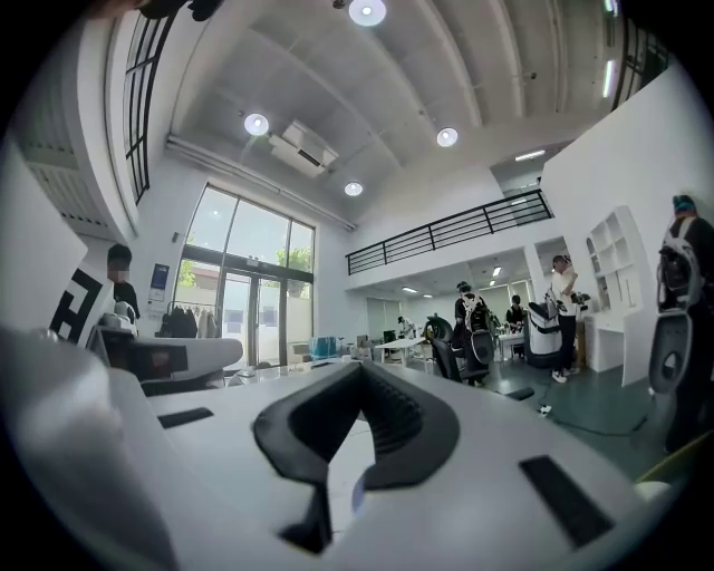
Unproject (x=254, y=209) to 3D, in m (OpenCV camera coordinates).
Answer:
(-2.958, -1.993, 3.915)

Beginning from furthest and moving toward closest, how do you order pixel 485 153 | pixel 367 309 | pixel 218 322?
pixel 367 309, pixel 485 153, pixel 218 322

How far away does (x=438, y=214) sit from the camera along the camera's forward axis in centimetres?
417.6

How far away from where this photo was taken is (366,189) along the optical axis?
18.727 feet

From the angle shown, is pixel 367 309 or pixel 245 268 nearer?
pixel 245 268

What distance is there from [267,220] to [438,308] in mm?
6811

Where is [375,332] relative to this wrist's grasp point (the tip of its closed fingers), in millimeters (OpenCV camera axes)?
(477, 1960, 6400)

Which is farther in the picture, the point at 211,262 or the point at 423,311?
the point at 423,311

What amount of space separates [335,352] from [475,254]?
3.861m

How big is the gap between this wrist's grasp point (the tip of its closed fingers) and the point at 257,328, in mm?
4343

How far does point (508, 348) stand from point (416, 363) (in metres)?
2.181

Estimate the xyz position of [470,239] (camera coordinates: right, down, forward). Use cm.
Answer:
(246.3, -99.5, 345.9)

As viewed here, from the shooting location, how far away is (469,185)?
3695mm

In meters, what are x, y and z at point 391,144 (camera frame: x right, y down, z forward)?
(0.815, -4.108, 4.163)

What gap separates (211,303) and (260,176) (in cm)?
324.0

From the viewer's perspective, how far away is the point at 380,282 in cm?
497.6

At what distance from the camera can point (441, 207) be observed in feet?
13.637

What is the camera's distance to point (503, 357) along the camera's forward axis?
110.61 inches

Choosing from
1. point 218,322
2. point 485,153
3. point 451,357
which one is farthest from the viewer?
point 485,153

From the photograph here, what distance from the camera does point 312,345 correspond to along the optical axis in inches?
135.95

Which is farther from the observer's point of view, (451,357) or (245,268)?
(245,268)

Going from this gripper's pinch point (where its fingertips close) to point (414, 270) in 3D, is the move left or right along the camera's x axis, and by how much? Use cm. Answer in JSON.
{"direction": "right", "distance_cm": 132.8}

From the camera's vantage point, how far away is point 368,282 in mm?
5129

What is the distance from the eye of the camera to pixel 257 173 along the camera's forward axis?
133.06 inches

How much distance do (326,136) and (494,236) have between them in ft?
16.300

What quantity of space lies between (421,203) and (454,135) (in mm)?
2056

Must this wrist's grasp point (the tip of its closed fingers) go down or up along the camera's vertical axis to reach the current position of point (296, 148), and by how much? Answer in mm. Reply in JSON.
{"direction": "up", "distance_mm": 3240}
